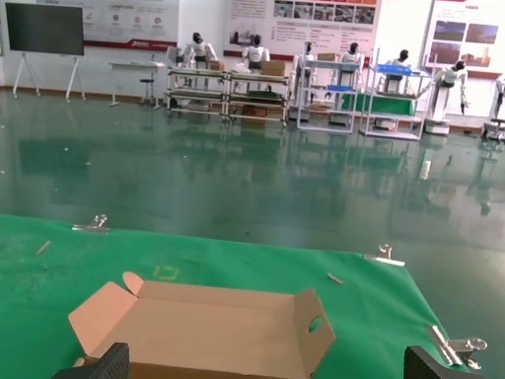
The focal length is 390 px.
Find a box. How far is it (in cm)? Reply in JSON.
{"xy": [213, 345], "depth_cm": 45.9}
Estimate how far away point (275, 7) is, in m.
6.00
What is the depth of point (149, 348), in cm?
44.7
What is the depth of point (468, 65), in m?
5.79
